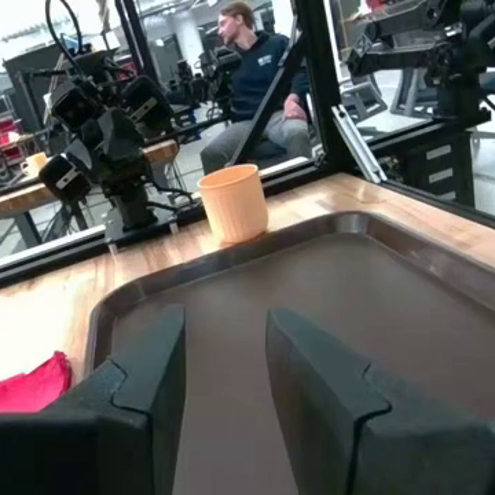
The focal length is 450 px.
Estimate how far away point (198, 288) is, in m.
0.531
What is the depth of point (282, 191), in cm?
77.1
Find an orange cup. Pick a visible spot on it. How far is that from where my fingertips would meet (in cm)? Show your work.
Where the fingertips would meet: pixel (232, 328), depth ~ 11.0 cm
Orange cup: pixel (233, 197), depth ~ 59.2 cm
Forward = object depth - fingertip depth = 59.2 - 11.0 = 48.2 cm
Right of the fingertips ~ 4.5 cm
Down from the fingertips ~ -9.0 cm
Straight-line distance = sqrt(forward**2 + right**2 + down**2) = sqrt(48.2**2 + 4.5**2 + (-9.0)**2) = 49.2 cm
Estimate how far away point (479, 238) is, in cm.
44.9
